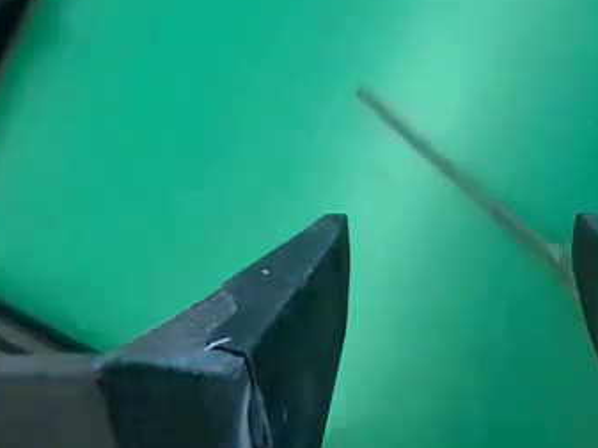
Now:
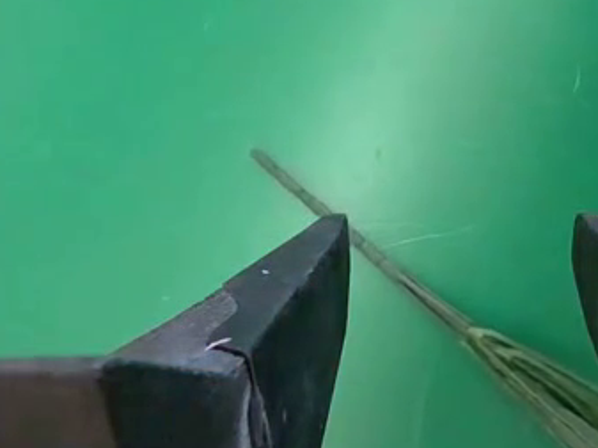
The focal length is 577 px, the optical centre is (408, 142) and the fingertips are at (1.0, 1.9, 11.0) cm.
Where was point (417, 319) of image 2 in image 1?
[502, 236]
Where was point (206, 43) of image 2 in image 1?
out of view
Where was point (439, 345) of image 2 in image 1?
[521, 259]
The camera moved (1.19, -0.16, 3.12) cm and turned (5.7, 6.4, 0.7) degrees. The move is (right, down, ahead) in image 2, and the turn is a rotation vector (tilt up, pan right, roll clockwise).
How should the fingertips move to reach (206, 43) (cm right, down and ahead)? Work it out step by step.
Same point in image 1: out of view, so can't triangulate
Depth by eye ≈ 27.7 cm
Right of the camera = (x − centre x) × depth / focal length = (206 − 408) × 27.7 / 577 = -9.7 cm
Down from the camera = (y − centre y) × depth / focal length = (43 − 142) × 27.7 / 577 = -4.8 cm
From the fingertips = (right, down, depth) − fingertips = (-9.7, -4.8, 27.7) − (1.0, 1.9, 11.0) = (-10.7, -6.7, 16.7) cm
Between the fingers? no
